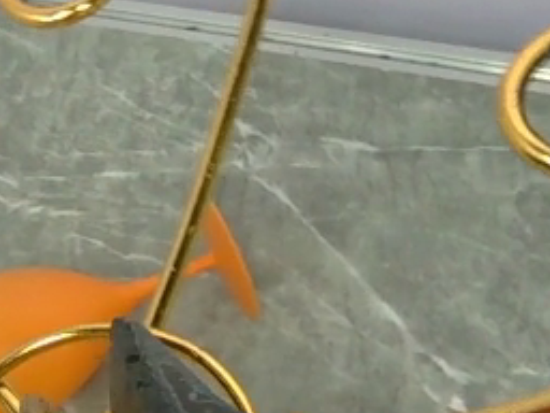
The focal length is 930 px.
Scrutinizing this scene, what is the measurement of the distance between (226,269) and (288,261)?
54 millimetres

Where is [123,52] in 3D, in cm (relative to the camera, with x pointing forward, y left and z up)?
(61.3, 10.0, 10.2)

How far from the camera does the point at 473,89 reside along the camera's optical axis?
58.5 centimetres

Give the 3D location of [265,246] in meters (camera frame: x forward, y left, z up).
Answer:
(0.534, 0.008, -0.022)

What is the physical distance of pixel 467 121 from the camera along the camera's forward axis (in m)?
0.57

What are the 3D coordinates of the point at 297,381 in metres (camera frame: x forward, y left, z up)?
(0.492, -0.009, -0.090)

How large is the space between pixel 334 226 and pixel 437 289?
2.49 inches

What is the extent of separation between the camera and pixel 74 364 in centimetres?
45.3

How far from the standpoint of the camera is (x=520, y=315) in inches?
20.04

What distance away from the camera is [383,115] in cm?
57.8

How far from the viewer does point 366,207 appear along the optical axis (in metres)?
0.55

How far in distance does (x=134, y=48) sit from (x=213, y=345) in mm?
220

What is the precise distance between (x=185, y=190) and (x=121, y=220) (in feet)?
0.14

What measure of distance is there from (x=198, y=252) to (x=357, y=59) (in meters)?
0.16

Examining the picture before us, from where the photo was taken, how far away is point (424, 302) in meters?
0.51

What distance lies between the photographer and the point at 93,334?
1.487 ft

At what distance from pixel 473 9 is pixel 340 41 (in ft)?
0.26

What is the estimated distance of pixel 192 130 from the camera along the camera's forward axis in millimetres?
578
